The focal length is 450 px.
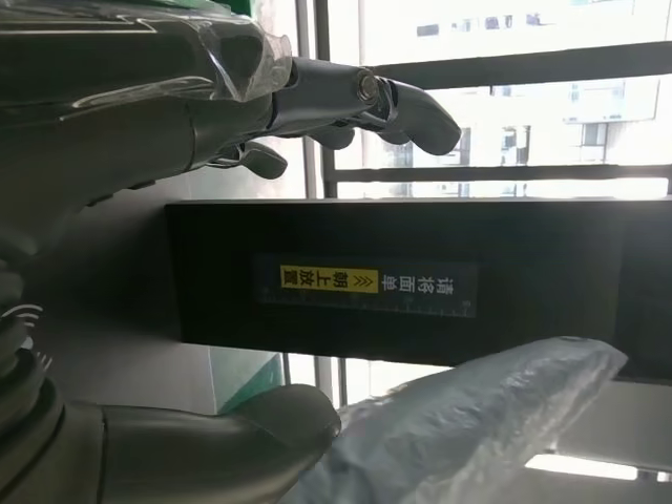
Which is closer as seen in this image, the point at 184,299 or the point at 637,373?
the point at 637,373

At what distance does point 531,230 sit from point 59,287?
0.371 m

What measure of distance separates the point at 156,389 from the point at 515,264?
1.186 feet

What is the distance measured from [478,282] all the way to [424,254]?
1.97 inches

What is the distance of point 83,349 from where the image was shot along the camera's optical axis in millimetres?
369

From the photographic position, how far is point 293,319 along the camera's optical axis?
0.440 meters

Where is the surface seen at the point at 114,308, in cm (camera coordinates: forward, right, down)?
(40.3, -19.6, 5.0)

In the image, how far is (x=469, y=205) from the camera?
365 millimetres

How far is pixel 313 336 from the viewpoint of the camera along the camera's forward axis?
0.438m

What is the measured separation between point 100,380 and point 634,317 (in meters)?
0.439

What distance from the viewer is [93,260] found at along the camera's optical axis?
38.3 cm

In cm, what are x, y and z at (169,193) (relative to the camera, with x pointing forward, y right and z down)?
(47.2, -17.2, -6.0)

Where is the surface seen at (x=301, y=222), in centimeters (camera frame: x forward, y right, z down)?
(41.4, -3.1, -2.7)

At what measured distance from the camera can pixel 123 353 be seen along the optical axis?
1.350 ft

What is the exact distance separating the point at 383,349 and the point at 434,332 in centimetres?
5.0

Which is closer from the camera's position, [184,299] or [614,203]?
[614,203]

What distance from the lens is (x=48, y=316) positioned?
0.340m

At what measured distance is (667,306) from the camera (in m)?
0.338

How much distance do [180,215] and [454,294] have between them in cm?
27.6

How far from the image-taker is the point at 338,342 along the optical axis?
16.95 inches
